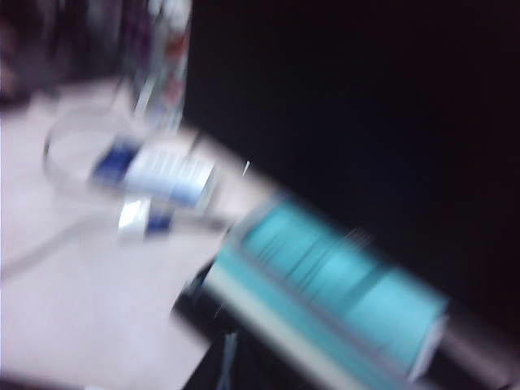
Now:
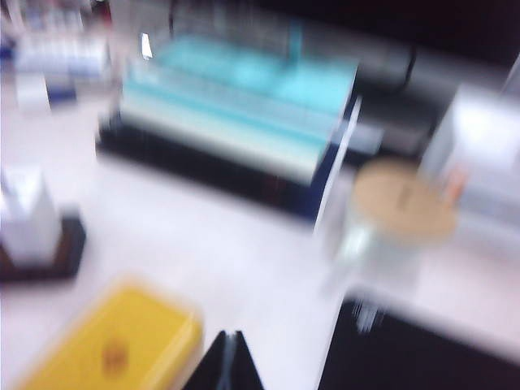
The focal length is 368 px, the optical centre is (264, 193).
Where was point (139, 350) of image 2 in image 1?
out of view
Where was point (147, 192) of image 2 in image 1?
hidden
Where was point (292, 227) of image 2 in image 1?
out of view
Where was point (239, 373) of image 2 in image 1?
on the gripper
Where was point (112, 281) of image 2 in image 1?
out of view
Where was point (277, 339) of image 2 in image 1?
out of view
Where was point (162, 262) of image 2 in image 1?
out of view
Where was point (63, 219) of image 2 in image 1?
out of view
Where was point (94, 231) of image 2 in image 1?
out of view
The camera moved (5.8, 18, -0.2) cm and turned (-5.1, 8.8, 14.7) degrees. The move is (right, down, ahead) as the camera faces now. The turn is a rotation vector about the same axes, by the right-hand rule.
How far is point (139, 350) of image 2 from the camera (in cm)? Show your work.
Match in image 1: out of view, so can't triangulate
Estimated depth ≈ 21.9 cm
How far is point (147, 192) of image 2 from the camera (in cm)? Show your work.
Match in image 1: hidden, so can't triangulate
Estimated depth ≈ 46.4 cm
